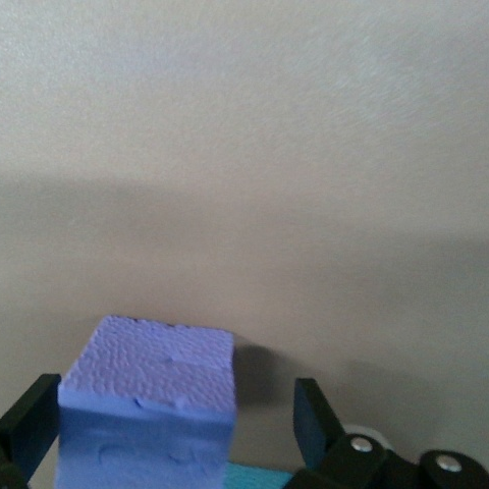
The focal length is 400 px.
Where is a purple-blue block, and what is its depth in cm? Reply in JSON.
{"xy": [147, 402], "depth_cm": 11.9}
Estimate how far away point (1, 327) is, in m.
0.180
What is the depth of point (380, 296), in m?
0.167
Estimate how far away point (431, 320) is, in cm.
16.9
